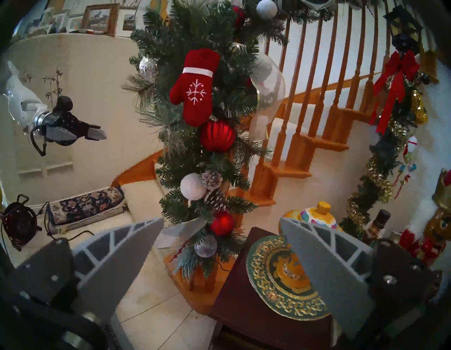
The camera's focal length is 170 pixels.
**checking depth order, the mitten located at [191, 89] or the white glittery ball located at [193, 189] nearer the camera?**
the mitten

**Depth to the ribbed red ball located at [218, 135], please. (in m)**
~0.347 m

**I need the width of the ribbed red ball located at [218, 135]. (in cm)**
~7.4 cm

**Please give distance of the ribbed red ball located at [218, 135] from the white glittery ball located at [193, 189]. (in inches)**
~5.6 in

